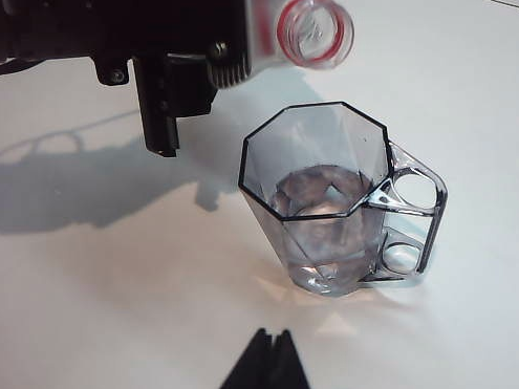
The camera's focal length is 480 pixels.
what sideways move puts the gripper in line with the mug?
6 millimetres right
remaining TCP advance to the mug?
190 millimetres
